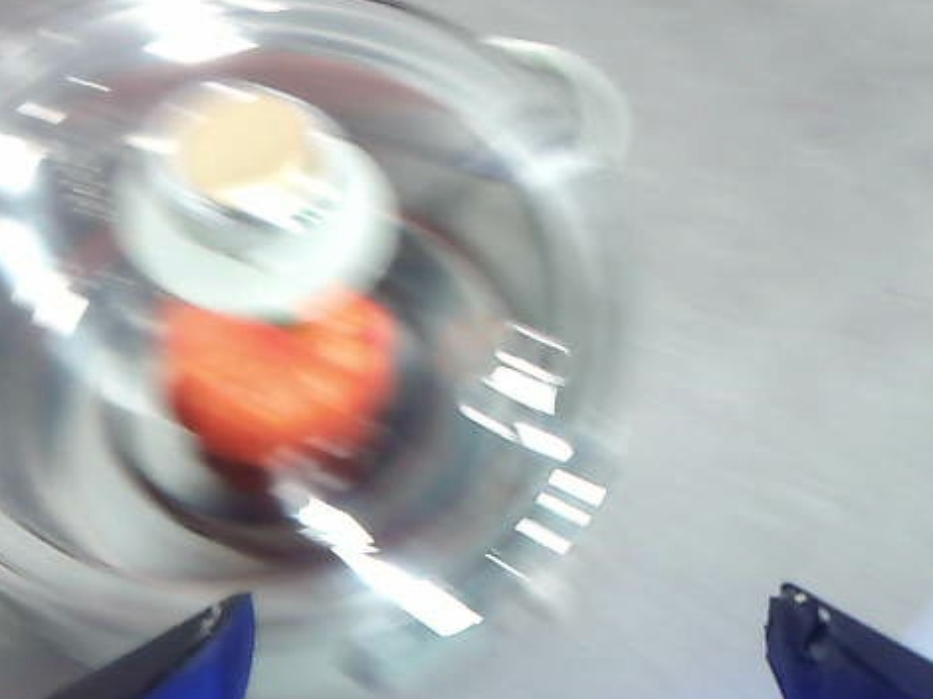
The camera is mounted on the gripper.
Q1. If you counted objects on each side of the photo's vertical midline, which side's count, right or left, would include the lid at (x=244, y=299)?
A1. left

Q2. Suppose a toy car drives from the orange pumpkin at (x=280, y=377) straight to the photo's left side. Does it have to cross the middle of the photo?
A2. no

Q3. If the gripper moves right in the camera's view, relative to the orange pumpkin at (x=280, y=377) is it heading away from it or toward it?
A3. away from it

